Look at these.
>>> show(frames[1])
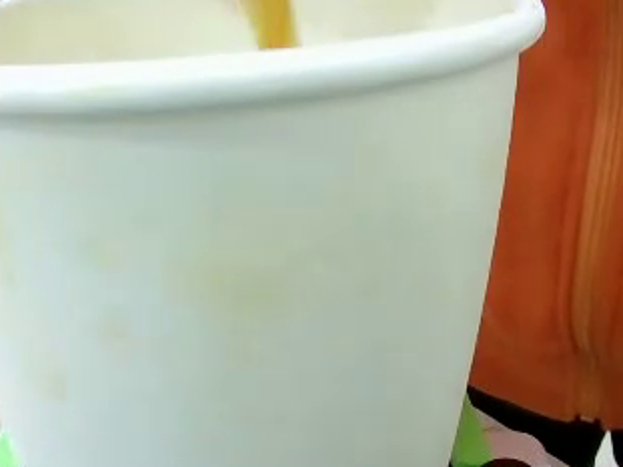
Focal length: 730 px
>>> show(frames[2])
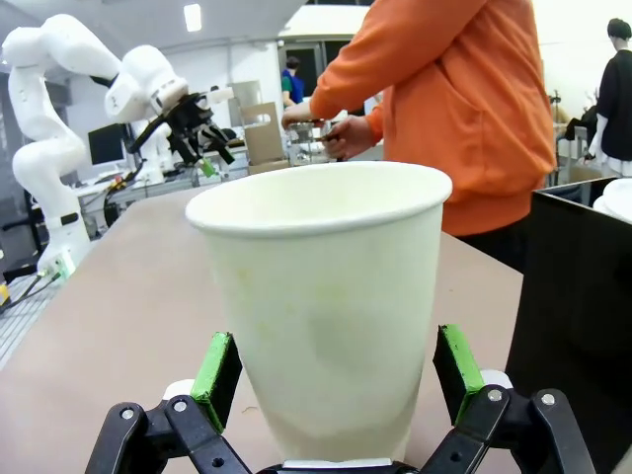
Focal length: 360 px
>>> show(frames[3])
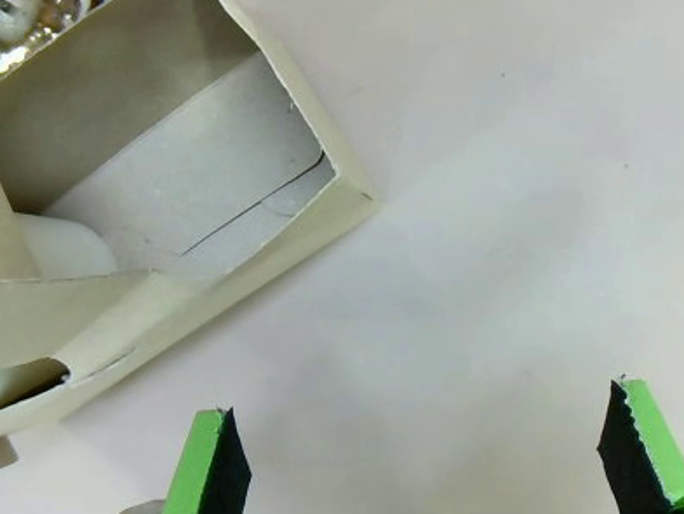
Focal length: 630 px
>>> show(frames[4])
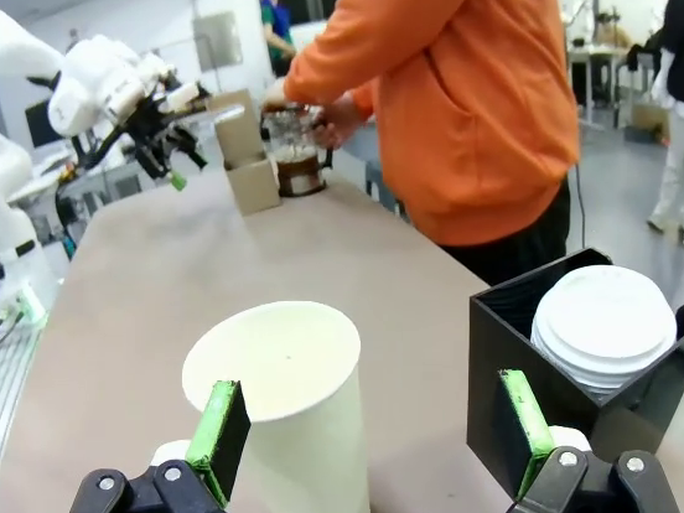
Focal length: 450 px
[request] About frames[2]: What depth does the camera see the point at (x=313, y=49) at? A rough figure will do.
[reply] 246 inches
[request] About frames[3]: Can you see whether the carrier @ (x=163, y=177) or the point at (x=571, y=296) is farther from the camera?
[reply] the carrier @ (x=163, y=177)
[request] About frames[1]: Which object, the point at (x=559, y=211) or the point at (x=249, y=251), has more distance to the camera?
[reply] the point at (x=559, y=211)
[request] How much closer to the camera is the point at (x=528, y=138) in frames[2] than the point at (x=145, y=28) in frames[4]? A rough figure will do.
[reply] 198 inches
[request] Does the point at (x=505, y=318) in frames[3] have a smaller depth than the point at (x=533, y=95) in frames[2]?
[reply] yep
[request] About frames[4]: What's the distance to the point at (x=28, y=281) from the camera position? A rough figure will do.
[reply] 34 inches
